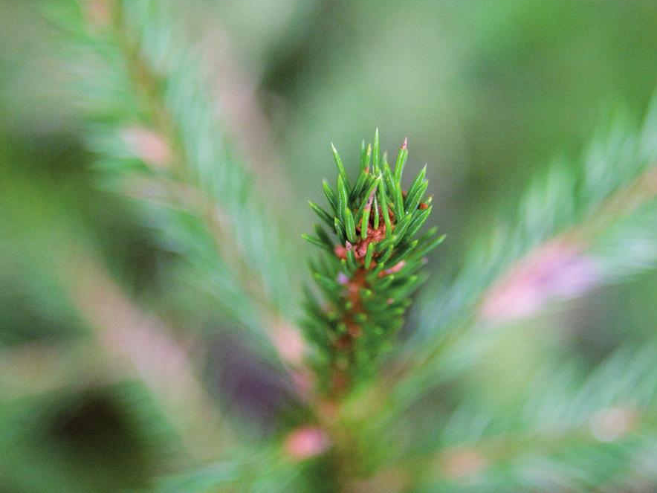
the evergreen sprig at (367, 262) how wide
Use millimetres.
Somewhere near 23 millimetres.

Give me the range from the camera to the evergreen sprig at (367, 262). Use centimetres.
Somewhere near 16.8 centimetres.

